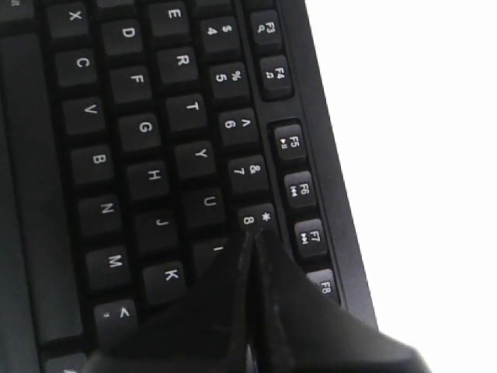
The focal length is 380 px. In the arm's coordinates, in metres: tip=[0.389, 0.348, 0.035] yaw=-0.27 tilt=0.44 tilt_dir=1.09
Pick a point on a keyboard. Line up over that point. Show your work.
Keyboard: at (165, 124)
Where the gripper would land: (243, 265)
Gap right in the picture ≈ -0.031 m
Gap up in the picture ≈ 0.053 m
Picture right, in the arm's axes = (cos(yaw), sin(yaw)) = (cos(-0.27), sin(-0.27)) = (0.964, -0.267)
Picture up, in the arm's axes = (-sin(yaw), cos(yaw)) = (0.267, 0.964)
Move = gap right × picture right + gap up × picture up = -0.031 × (0.964, -0.267) + 0.053 × (0.267, 0.964) = (-0.016, 0.059) m
Target = tip + move = (0.389, 0.348) + (-0.016, 0.059) = (0.373, 0.407) m
Distance to move = √((-0.016)² + 0.059²) = 0.061 m
Lined up before moving (within 0.02 m)? 0.061 ≥ 0.02, so no
